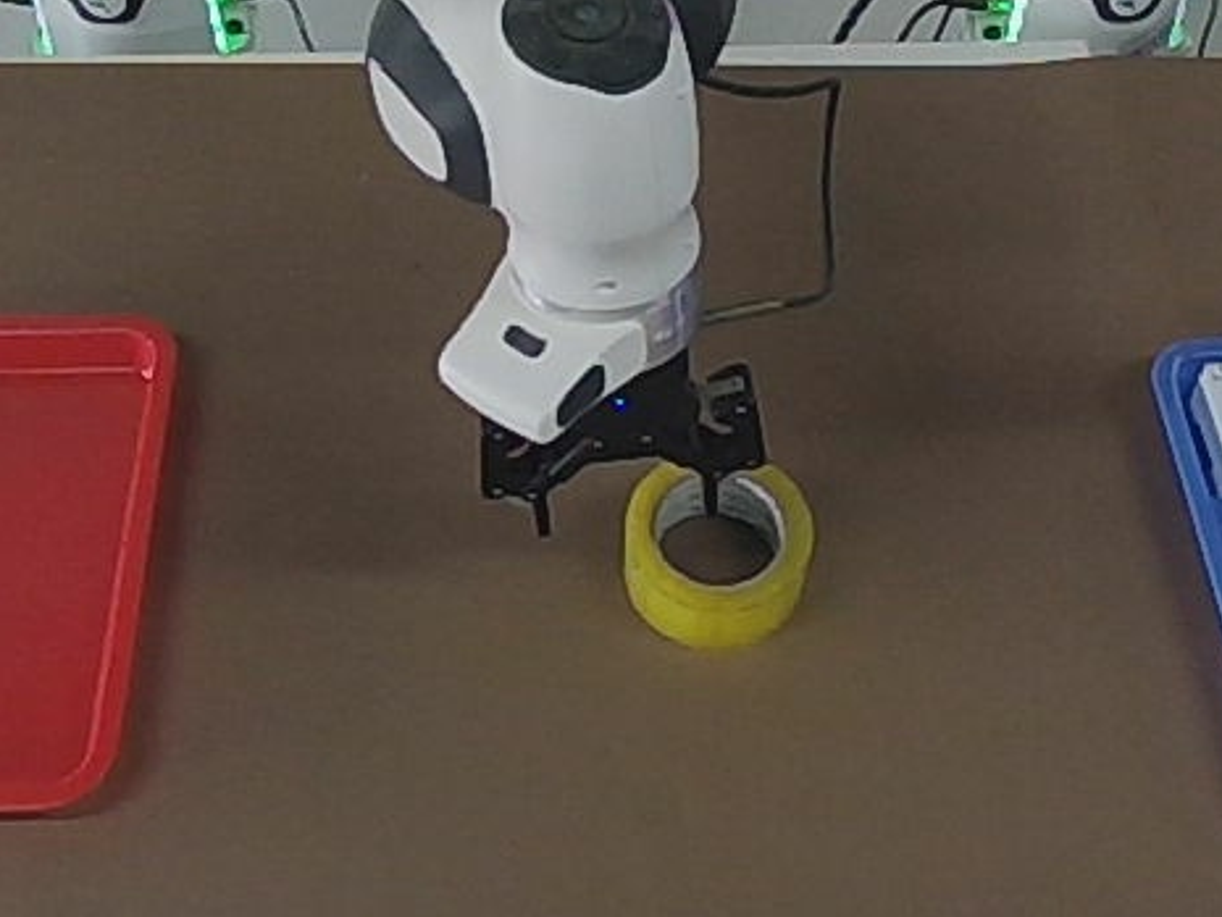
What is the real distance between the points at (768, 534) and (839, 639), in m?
0.076
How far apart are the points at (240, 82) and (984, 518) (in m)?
0.640
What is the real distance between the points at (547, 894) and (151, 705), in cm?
25.3
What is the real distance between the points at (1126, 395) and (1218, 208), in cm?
19.1
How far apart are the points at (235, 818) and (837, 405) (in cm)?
45.3
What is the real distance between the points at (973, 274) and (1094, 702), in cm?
32.3
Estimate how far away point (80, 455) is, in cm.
102.4
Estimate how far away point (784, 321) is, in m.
1.101
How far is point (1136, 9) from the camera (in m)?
1.333
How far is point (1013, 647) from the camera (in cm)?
96.3
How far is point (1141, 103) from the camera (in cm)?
121.9
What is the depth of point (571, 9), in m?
0.643
